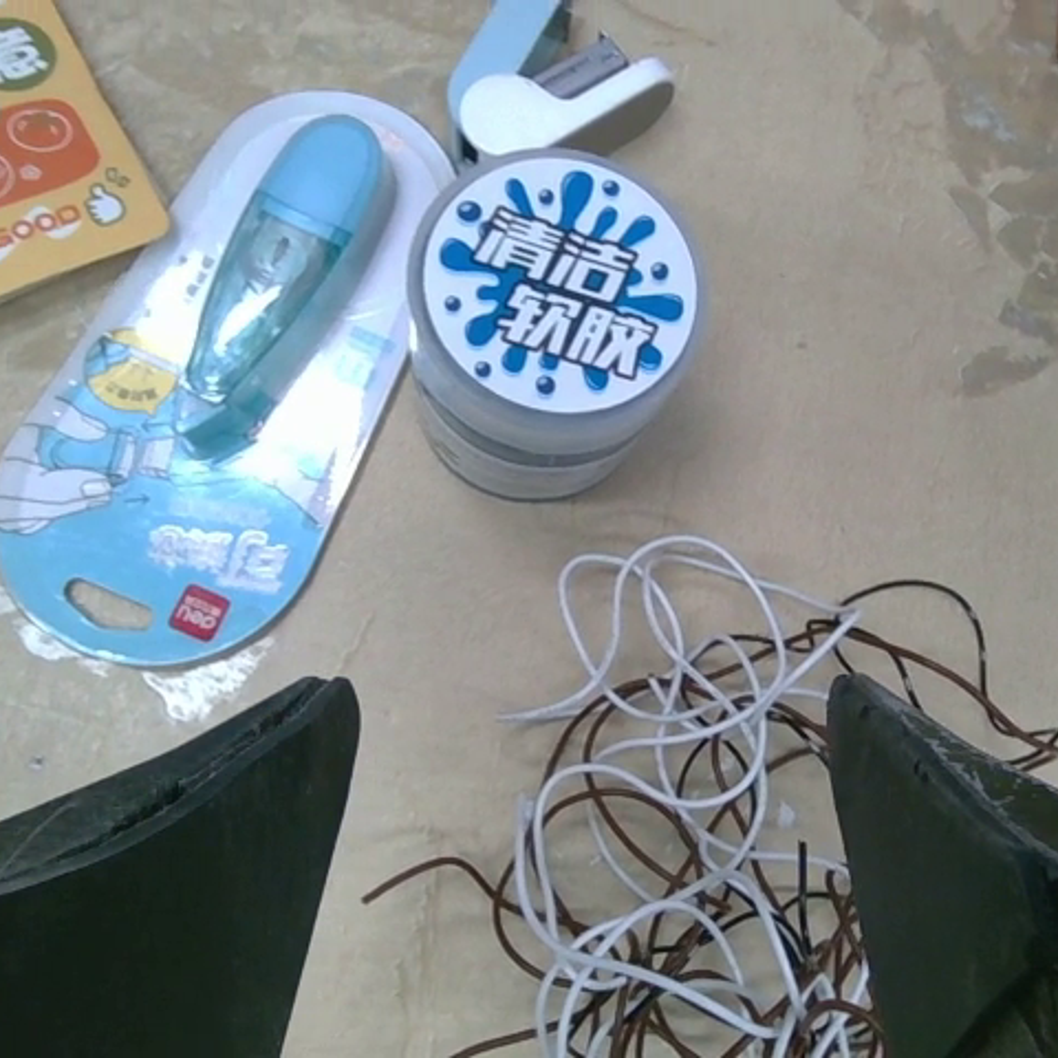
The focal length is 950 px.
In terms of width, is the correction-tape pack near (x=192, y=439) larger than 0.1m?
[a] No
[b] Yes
a
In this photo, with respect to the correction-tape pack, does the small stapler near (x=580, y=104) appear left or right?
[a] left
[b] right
b
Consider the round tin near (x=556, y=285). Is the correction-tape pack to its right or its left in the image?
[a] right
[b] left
b
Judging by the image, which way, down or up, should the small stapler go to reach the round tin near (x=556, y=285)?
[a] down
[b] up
a
